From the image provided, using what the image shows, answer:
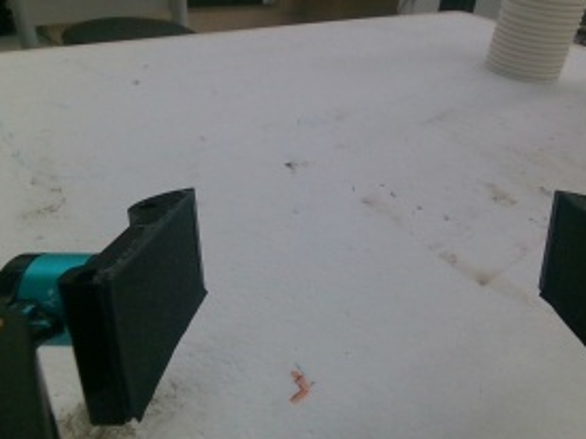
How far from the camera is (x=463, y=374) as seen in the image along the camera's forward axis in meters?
0.152

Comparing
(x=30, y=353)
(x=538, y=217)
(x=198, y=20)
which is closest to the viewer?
(x=30, y=353)

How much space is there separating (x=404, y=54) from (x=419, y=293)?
1.117ft

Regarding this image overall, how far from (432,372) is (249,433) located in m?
0.063

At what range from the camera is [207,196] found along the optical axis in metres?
0.228

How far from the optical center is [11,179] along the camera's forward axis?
23.0 centimetres

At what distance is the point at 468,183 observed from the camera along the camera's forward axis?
25.4 centimetres

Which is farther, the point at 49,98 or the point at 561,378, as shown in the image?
the point at 49,98

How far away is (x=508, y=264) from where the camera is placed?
0.199 m

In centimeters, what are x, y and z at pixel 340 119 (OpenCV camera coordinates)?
(3.3, -6.8, 31.2)

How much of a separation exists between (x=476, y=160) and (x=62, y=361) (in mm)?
241

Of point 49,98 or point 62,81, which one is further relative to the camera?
point 62,81

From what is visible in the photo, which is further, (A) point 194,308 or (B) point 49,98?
(B) point 49,98

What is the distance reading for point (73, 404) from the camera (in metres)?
0.139

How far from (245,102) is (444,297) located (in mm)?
204

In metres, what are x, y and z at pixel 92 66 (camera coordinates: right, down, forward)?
(-0.151, -0.116, 0.358)

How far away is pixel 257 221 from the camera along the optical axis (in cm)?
21.5

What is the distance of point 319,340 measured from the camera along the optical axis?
16.1 cm

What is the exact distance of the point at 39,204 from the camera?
0.704 feet

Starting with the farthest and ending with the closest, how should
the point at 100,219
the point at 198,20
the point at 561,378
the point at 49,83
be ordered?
the point at 198,20 → the point at 49,83 → the point at 100,219 → the point at 561,378

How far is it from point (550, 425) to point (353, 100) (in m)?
0.258

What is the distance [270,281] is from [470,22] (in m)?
0.569

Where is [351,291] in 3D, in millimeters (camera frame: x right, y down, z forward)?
(23, 28, 181)
